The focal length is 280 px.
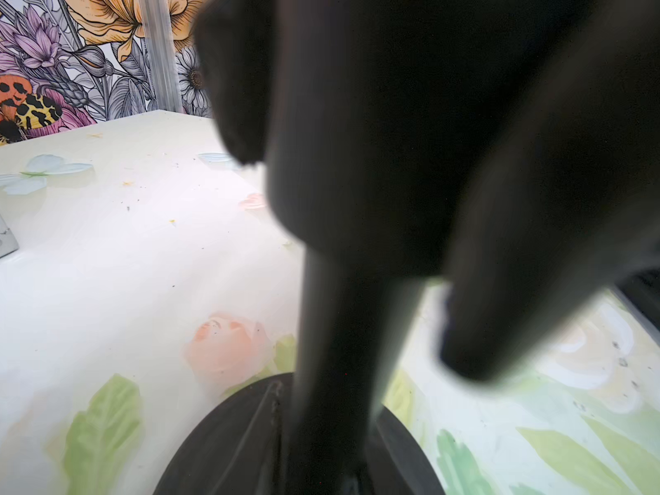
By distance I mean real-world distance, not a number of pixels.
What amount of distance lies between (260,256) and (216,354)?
91mm

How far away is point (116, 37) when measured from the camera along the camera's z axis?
1.641 ft

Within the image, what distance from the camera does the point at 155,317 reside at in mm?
171

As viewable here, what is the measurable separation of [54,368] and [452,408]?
0.209 meters

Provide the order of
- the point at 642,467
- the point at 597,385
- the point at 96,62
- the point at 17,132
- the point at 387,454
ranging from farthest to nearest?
the point at 96,62 > the point at 17,132 > the point at 597,385 > the point at 642,467 > the point at 387,454

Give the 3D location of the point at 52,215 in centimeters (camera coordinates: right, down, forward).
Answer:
(-25.7, -2.8, 24.2)

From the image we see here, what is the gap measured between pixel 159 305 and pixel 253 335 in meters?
0.068

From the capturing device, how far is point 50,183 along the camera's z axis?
285 mm

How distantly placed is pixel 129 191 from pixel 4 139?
284 millimetres

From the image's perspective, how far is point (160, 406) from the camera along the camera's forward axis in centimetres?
13.2

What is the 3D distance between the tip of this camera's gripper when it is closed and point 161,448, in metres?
0.080

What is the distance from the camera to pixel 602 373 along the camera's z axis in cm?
18.4

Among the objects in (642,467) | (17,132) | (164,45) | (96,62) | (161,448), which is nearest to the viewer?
(161,448)

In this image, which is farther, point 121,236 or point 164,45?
point 164,45

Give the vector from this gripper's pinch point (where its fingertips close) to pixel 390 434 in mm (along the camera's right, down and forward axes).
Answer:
(31, 28, 27)

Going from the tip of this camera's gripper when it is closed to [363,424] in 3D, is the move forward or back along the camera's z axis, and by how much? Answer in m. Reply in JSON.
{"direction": "back", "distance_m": 0.034}

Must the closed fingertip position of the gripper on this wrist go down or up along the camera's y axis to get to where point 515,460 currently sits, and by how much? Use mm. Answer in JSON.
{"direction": "down", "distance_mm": 45}

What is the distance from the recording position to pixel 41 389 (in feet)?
0.427

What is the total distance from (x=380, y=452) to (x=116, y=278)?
0.210 m

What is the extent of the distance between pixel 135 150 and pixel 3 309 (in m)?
0.290

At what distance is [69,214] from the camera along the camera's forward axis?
0.810 feet

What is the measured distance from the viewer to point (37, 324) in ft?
0.513

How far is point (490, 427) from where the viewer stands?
0.485ft

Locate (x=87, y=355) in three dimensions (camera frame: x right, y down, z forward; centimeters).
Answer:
(-13.3, 5.5, 14.6)

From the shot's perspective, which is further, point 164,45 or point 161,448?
point 164,45

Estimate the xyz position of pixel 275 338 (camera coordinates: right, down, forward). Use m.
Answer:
(-0.034, 0.052, 0.172)

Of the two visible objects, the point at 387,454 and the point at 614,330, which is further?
the point at 614,330
